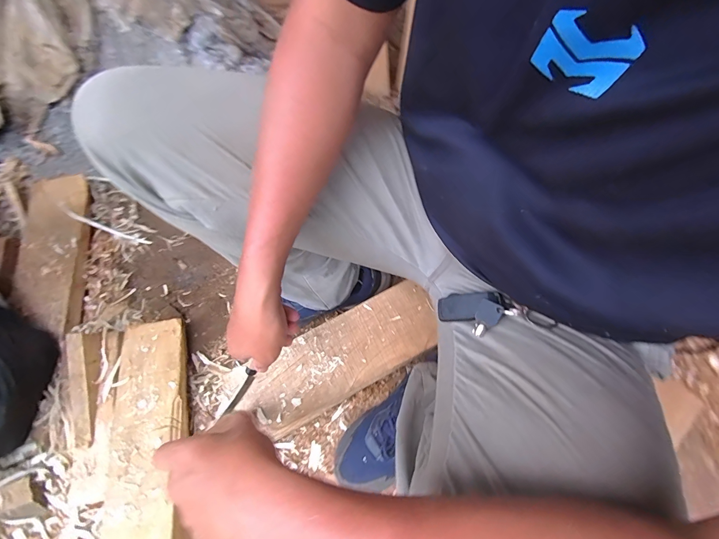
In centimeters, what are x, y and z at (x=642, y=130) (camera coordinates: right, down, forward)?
(12.6, -6.2, 15.6)

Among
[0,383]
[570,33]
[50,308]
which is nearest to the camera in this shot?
[570,33]

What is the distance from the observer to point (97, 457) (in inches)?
23.06

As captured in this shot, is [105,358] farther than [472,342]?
Yes

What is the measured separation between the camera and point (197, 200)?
0.356 meters

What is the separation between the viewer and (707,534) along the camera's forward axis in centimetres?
15.2

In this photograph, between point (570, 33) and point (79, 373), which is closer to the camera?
point (570, 33)

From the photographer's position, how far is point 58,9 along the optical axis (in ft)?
2.485

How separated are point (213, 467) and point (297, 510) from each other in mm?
76

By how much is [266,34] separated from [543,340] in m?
0.917

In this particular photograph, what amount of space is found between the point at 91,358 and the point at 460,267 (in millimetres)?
652

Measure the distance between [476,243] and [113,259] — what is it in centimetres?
75.4

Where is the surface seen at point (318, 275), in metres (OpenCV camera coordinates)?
(-0.071, 0.011, 0.598)

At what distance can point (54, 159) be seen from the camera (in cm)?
80.3

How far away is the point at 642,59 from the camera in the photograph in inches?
5.79

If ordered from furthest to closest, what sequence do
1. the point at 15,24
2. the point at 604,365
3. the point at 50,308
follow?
the point at 15,24, the point at 50,308, the point at 604,365

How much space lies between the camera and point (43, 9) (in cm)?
75.0

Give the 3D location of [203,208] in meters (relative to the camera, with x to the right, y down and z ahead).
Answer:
(-0.162, -0.064, 0.364)

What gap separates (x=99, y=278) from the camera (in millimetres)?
722

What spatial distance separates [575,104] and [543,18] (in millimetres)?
45

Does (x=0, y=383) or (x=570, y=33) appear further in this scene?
(x=0, y=383)

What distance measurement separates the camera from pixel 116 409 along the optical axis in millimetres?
598

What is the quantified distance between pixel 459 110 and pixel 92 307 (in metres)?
0.778
